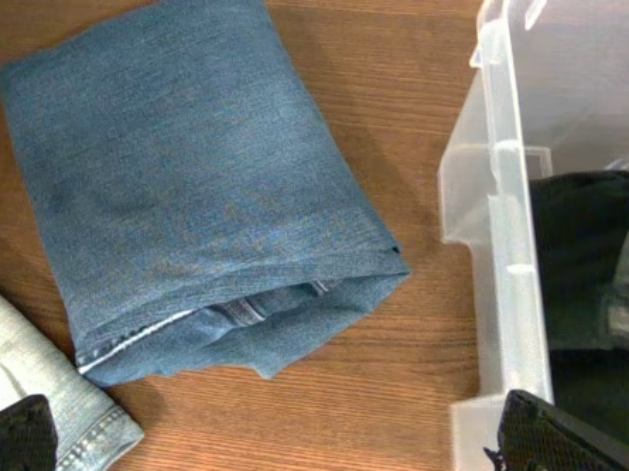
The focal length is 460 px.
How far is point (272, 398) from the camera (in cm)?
28.8
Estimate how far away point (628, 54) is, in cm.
22.5
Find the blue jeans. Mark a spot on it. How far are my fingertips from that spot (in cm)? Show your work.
Where the fingertips would meet: at (276, 418), depth ≈ 9.5 cm
Blue jeans: at (221, 248), depth ≈ 25.2 cm
Forward = object depth − fingertip depth = 25.2 − 9.5 = 15.7 cm
Right of the fingertips ≈ -3.2 cm
Down from the fingertips ≈ -3.8 cm
Straight-line distance = √(forward² + right² + down²) = √(15.7² + (-3.2)² + (-3.8)²) = 16.5 cm
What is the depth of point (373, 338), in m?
0.295
